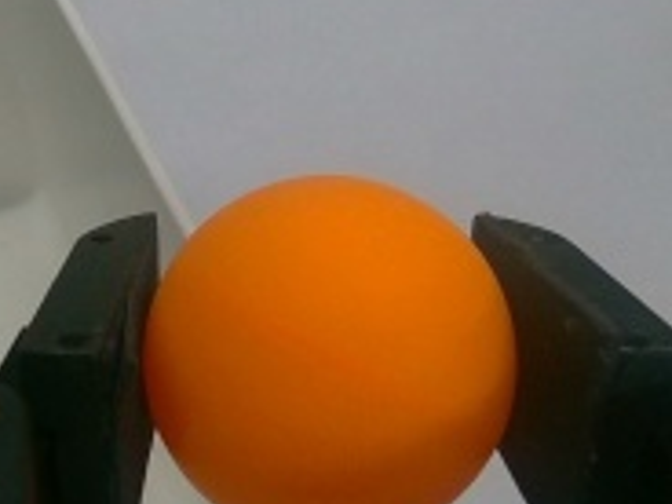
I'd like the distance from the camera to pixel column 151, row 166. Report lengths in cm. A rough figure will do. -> 16 centimetres.
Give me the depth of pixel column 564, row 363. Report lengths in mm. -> 85 millimetres.
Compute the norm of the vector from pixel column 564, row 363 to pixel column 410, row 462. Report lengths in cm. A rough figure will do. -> 2 centimetres.
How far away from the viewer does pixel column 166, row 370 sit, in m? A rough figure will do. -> 0.09 metres.
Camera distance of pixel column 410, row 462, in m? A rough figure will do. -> 0.08 metres.
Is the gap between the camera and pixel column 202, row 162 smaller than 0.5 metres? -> Yep.
